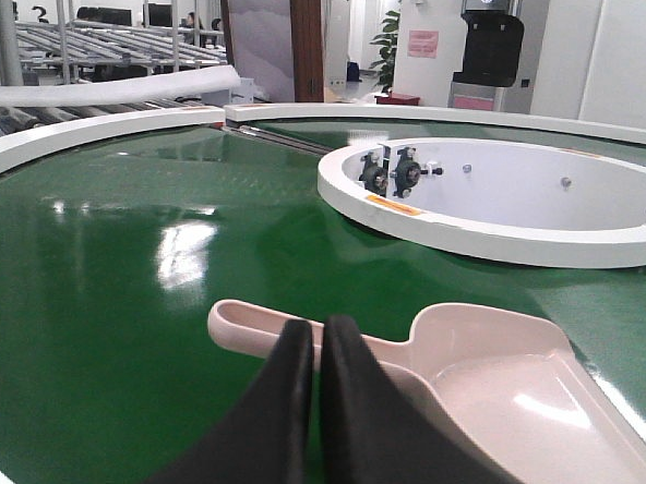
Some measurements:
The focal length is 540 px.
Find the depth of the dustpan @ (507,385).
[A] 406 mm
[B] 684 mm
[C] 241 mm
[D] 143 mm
A
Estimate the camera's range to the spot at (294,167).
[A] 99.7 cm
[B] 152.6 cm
A
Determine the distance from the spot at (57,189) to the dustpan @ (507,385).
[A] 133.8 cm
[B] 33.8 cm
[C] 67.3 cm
C
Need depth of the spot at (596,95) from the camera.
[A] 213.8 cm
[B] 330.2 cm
B
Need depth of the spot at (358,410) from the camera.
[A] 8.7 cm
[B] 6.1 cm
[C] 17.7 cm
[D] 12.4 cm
A
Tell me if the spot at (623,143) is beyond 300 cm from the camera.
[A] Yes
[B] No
B
